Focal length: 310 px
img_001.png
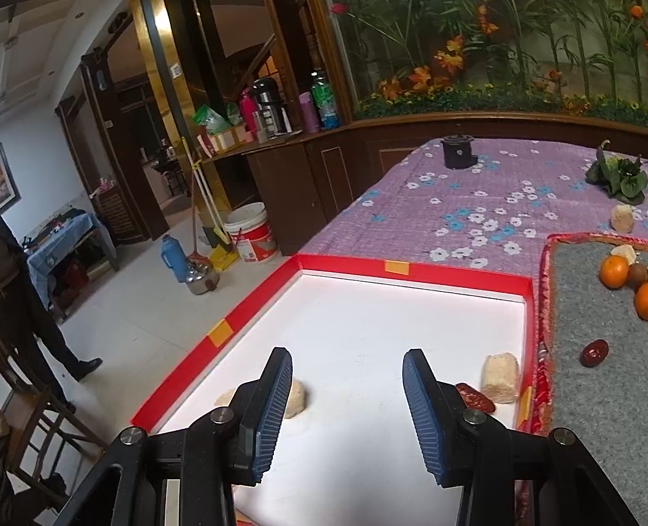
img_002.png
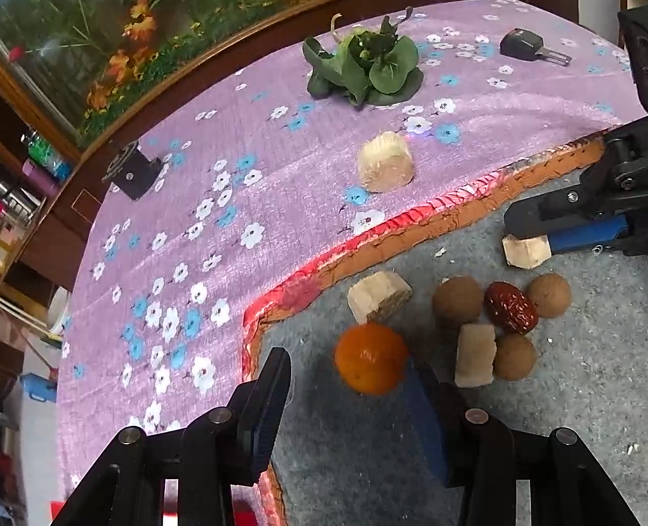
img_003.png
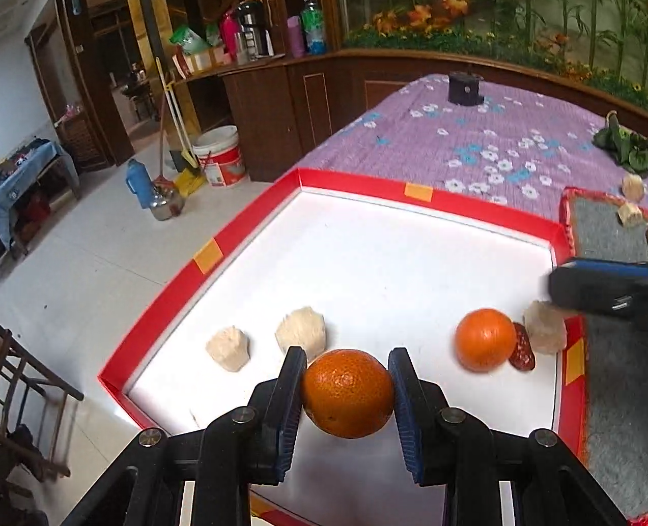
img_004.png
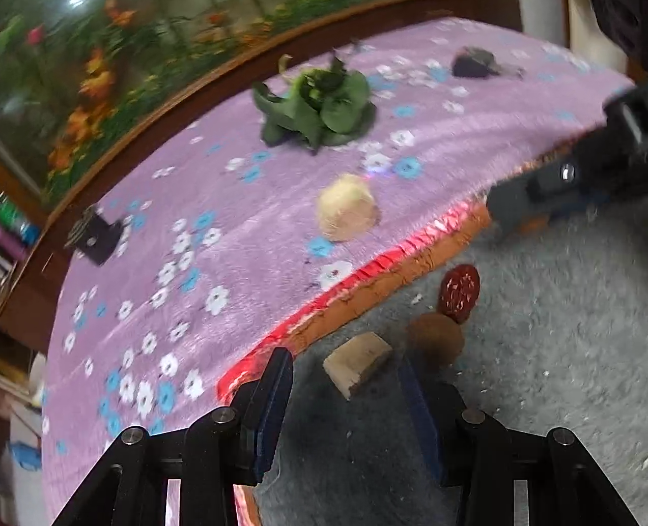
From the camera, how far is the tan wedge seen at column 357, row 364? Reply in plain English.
The range from the camera to the tan wedge seen at column 357, row 364 is 0.13 metres.
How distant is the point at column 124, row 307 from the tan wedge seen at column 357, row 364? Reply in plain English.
From the tan wedge seen at column 357, row 364 to the point at column 124, row 307 it is 0.26 metres.
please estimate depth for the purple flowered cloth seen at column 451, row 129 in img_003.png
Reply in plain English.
From where the picture was taken, the purple flowered cloth seen at column 451, row 129 in img_003.png is about 0.42 metres away.
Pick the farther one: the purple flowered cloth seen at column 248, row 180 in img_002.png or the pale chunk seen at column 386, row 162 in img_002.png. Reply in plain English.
Seen from the camera, of the purple flowered cloth seen at column 248, row 180 in img_002.png and the pale chunk seen at column 386, row 162 in img_002.png the further one is the purple flowered cloth.
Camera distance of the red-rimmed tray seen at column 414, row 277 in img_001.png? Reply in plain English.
Relative to the camera, the red-rimmed tray seen at column 414, row 277 in img_001.png sits at a depth of 0.30 metres.
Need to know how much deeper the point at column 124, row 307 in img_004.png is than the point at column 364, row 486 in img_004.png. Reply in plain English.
The front-to-back separation from the point at column 364, row 486 in img_004.png back to the point at column 124, row 307 in img_004.png is 0.16 metres.
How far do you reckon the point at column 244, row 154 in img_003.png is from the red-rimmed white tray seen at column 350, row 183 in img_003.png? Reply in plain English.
As the crow flies, the point at column 244, row 154 in img_003.png to the red-rimmed white tray seen at column 350, row 183 in img_003.png is 1.68 metres.
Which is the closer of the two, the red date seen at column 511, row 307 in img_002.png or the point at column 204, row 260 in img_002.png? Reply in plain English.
Weighing the red date seen at column 511, row 307 in img_002.png against the point at column 204, row 260 in img_002.png for camera distance, the nearer is the red date seen at column 511, row 307 in img_002.png.
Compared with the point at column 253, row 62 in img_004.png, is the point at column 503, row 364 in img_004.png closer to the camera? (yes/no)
yes
